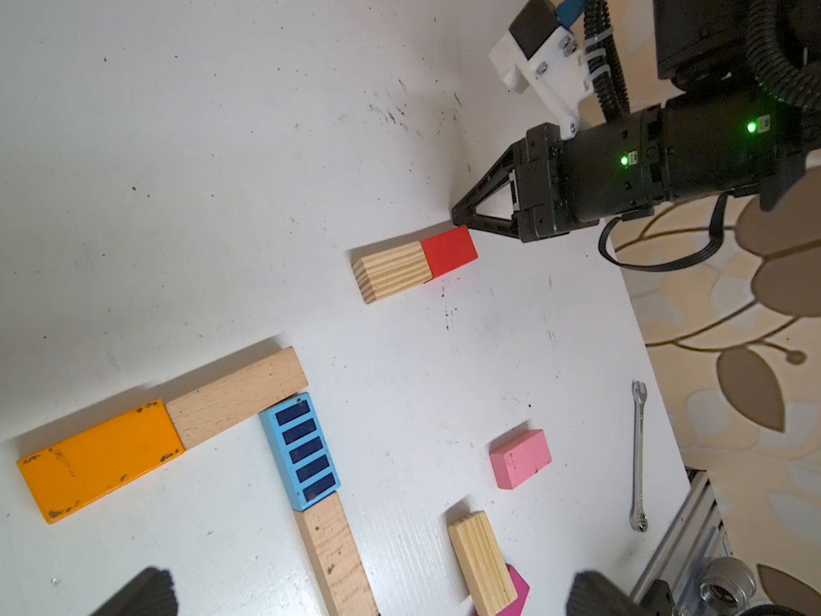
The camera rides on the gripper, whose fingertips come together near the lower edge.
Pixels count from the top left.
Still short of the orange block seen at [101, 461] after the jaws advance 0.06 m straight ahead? yes
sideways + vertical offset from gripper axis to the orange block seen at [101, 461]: You'd move 0.121 m left and 0.031 m down.
